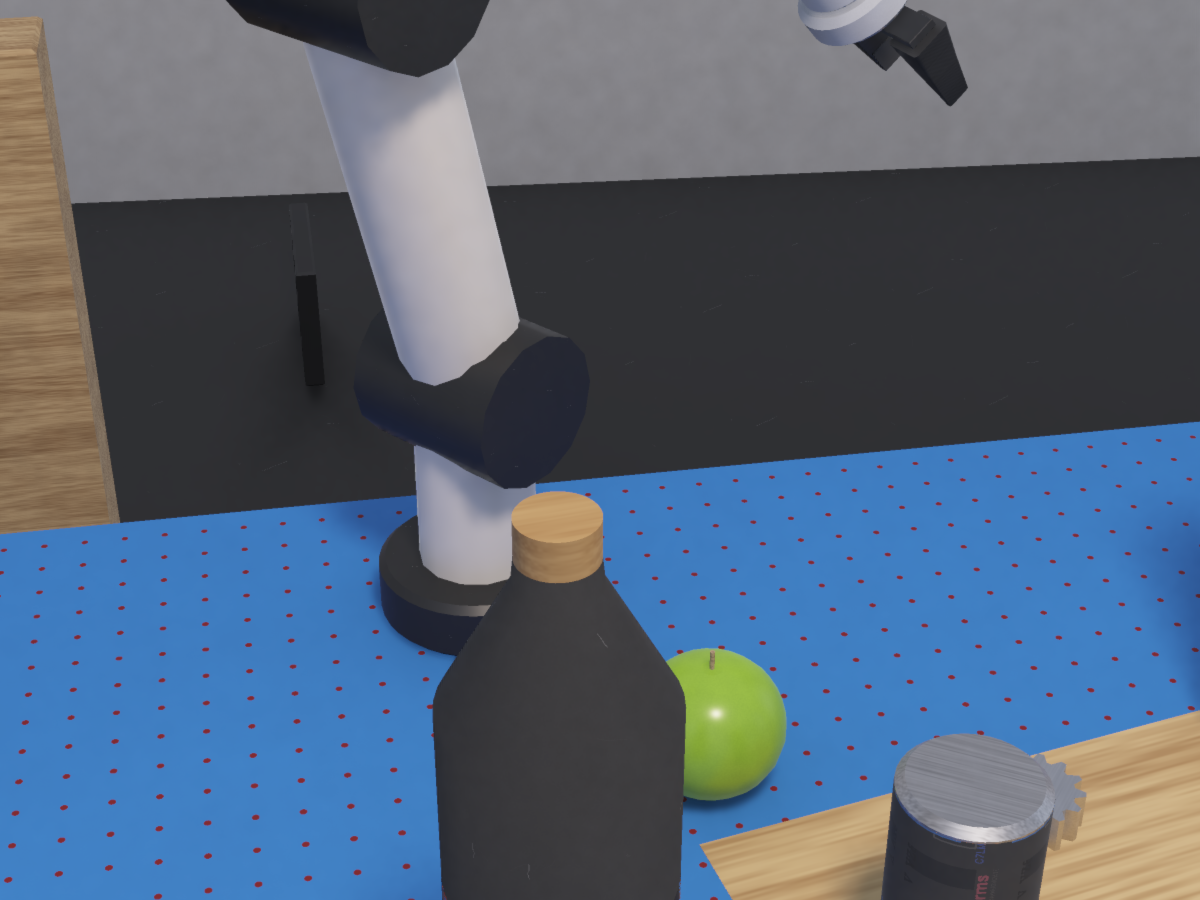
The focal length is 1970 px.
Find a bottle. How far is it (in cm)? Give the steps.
Position in the image: (559, 731)
Edges: (435, 695), (684, 695)
Apparent size = 684 − 435 = 249 px
Real size ≈ 8.5 cm
Depth = focal length × real size / apparent size = 1970 × 8.5 / 249 = 67.2 cm
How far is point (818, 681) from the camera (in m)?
1.064
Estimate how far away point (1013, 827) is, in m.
0.793
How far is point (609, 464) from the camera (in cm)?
293.9
